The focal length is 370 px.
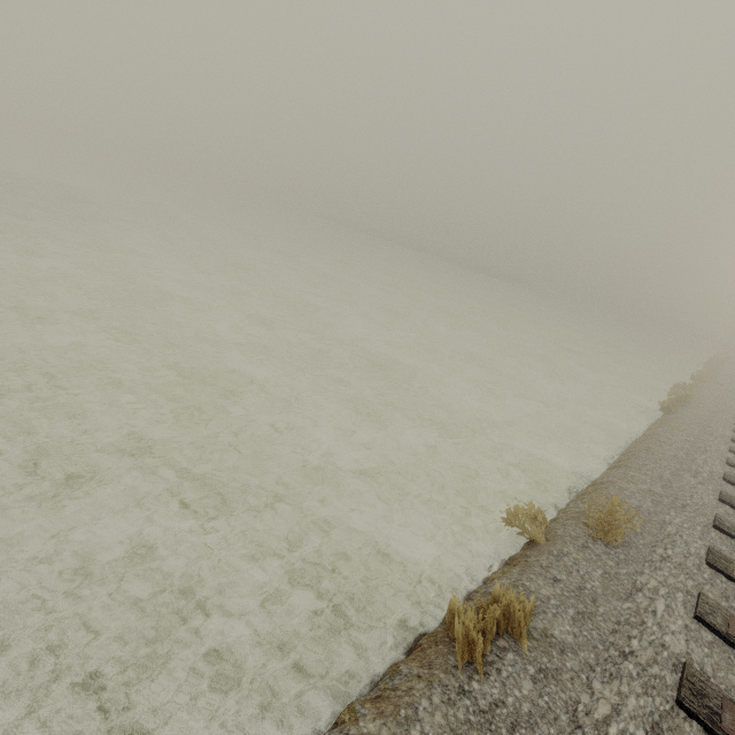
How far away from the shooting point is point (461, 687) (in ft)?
9.95

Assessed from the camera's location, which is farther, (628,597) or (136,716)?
(628,597)

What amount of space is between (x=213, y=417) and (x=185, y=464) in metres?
1.41

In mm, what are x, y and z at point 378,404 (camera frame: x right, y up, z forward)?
(283, -969, 9539)

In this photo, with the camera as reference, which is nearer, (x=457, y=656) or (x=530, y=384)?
(x=457, y=656)

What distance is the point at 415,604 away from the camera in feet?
15.4

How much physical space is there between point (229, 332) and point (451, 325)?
1311 centimetres

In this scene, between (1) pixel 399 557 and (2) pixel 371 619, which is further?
(1) pixel 399 557

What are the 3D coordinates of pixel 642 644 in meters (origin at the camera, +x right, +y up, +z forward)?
(2.78, -2.81, 3.72)

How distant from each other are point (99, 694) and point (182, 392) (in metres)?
5.20

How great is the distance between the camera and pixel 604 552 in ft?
16.4

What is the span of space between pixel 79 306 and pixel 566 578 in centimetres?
1192

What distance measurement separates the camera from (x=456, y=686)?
304cm

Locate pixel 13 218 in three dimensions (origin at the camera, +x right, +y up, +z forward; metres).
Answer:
(-13.40, 5.62, 13.90)

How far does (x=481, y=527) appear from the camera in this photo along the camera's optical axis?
6.48 meters

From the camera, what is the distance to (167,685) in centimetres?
339

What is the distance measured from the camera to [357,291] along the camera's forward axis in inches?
843

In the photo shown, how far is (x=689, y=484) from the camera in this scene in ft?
25.0

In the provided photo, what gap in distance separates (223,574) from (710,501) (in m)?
8.65

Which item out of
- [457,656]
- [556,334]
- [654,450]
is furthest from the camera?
[556,334]

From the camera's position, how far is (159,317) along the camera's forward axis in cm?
1048

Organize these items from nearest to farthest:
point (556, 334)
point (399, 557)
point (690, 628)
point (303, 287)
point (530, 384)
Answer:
point (690, 628) → point (399, 557) → point (530, 384) → point (303, 287) → point (556, 334)

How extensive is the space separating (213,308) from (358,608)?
10568 millimetres
